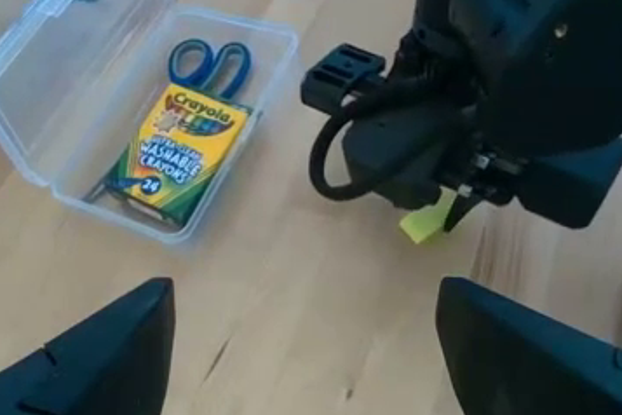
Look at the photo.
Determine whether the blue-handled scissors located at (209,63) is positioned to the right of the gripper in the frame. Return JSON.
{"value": false}
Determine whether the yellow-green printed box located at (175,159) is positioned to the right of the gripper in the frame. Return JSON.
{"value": false}
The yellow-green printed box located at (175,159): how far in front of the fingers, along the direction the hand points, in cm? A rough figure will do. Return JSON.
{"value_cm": 32}
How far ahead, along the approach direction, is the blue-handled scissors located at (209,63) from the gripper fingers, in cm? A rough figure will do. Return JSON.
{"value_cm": 43}
